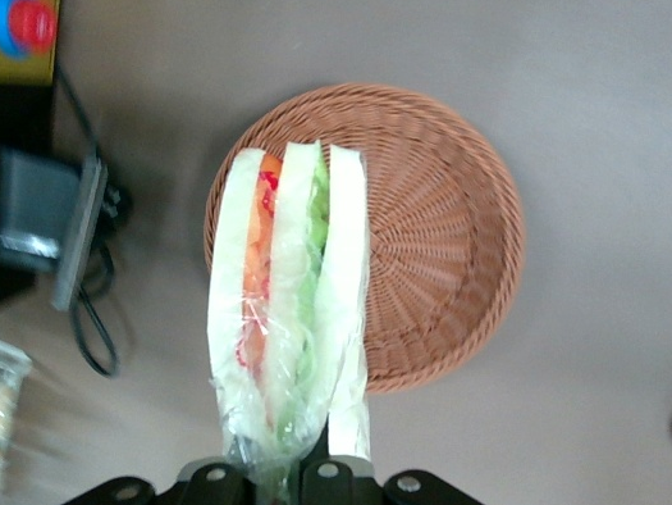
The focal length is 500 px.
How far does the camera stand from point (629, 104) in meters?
0.44

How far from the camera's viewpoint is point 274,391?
137 millimetres

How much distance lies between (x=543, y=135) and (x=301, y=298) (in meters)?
0.39

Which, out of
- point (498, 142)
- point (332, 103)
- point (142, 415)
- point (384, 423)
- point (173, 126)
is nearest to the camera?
point (332, 103)

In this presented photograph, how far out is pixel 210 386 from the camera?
586 millimetres

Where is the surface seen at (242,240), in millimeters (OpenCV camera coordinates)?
(-29, -4, 154)

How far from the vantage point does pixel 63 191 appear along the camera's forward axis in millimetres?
474

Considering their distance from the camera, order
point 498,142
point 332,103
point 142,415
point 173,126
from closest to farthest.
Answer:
point 332,103 < point 498,142 < point 173,126 < point 142,415

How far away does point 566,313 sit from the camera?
19.78 inches

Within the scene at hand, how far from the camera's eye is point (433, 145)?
1.488ft

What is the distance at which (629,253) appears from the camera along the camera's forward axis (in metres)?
0.48

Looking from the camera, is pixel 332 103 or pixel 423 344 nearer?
pixel 332 103

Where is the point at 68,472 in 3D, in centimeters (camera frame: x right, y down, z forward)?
(-35.4, 29.1, 65.6)

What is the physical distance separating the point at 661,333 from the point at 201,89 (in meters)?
0.52

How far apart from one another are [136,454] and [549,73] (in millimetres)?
640

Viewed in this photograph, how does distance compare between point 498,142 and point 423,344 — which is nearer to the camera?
point 498,142

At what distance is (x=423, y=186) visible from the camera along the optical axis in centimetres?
47.0

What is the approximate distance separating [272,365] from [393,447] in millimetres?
490

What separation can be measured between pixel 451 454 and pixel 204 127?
45.2cm

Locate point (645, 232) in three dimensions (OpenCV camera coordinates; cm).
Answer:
(29.9, -1.9, 46.8)

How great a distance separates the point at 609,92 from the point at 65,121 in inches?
20.64

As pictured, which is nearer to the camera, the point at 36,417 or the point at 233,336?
the point at 233,336

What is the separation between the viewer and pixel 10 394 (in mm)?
596
